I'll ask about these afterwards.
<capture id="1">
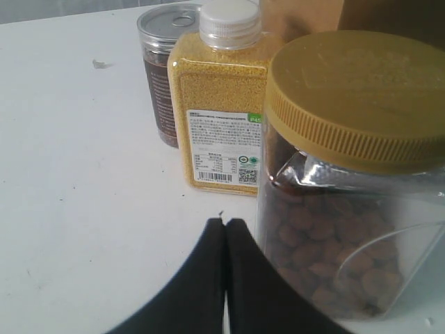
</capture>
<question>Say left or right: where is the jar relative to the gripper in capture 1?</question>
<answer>right</answer>
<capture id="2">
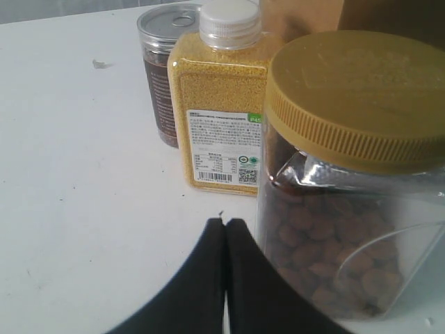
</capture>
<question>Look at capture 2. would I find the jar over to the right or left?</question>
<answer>right</answer>
